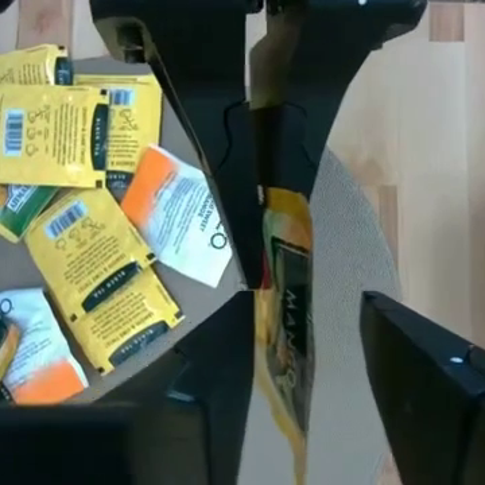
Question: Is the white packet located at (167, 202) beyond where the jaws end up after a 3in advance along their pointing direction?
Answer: yes

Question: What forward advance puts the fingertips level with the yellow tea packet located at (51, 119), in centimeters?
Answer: approx. 19.3cm

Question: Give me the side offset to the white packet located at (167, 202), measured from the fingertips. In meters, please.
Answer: left 0.078m

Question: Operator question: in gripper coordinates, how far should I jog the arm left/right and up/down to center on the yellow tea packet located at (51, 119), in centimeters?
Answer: left 15.4cm / up 3.1cm

